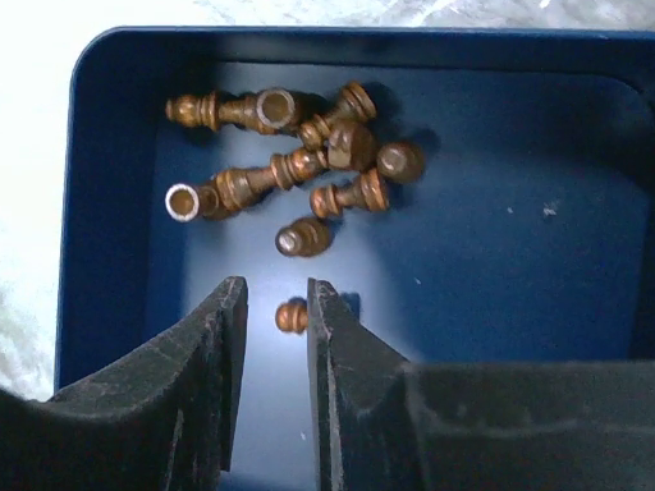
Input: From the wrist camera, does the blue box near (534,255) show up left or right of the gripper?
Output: Right
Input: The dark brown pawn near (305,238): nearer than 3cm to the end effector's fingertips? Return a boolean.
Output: False
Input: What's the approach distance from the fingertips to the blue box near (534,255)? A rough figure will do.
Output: 3cm
